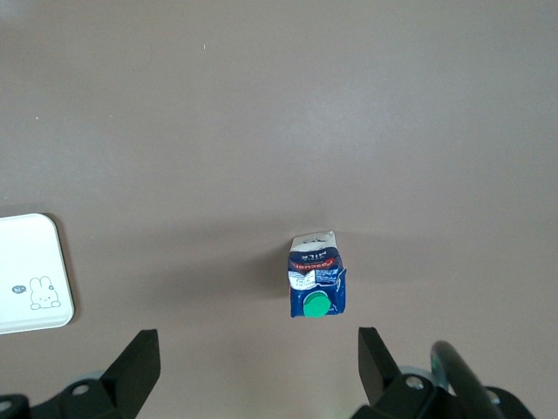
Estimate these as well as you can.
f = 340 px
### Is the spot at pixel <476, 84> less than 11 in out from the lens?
nope

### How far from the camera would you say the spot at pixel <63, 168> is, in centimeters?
60.4 cm

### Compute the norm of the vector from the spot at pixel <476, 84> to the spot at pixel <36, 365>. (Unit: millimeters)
969 mm

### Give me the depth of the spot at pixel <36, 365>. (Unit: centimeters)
66.8 cm

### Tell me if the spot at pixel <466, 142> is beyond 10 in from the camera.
yep

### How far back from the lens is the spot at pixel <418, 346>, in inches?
24.6 in

